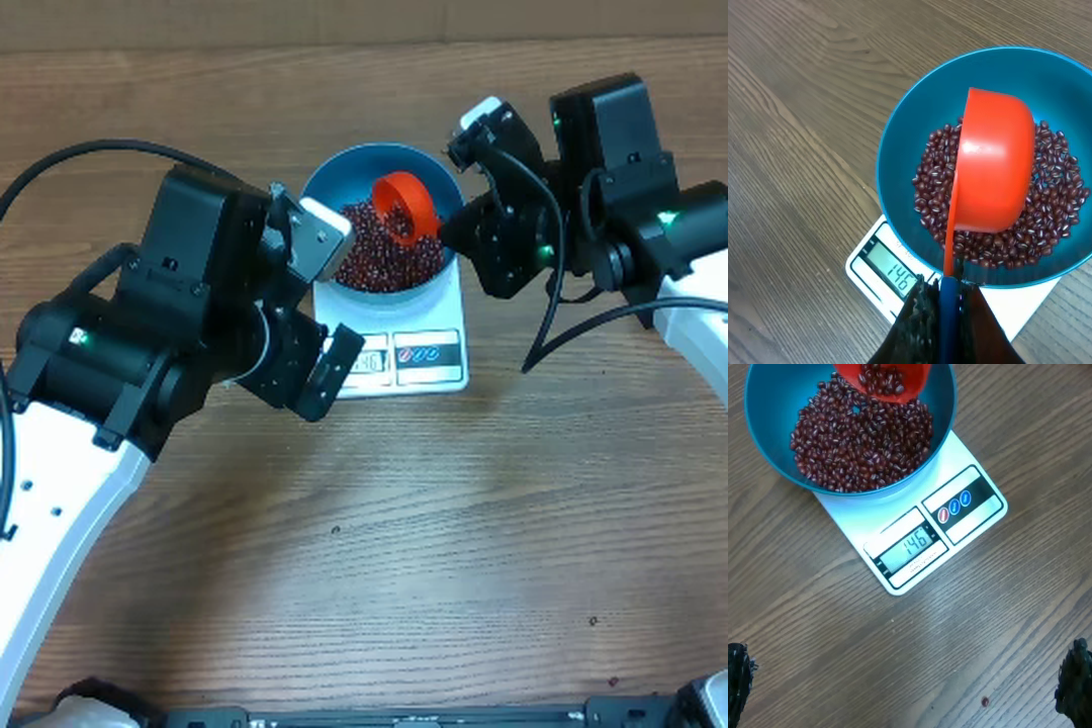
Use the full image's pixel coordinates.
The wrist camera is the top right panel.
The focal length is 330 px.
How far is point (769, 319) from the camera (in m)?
0.32
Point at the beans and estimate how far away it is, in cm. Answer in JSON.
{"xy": [1056, 217], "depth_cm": 24.5}
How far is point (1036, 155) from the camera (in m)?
0.27
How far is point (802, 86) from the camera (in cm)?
40.6
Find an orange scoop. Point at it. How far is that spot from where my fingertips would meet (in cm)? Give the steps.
Where the fingertips would meet: at (956, 301), depth ≈ 9.5 cm
Orange scoop: at (995, 163), depth ≈ 12.1 cm
Ahead = object depth − fingertip depth = 12.1 − 9.5 = 2.6 cm
Right of the fingertips ≈ 1.4 cm
Down from the fingertips ≈ -4.1 cm
Straight-line distance = √(ahead² + right² + down²) = √(2.6² + 1.4² + (-4.1)²) = 5.1 cm
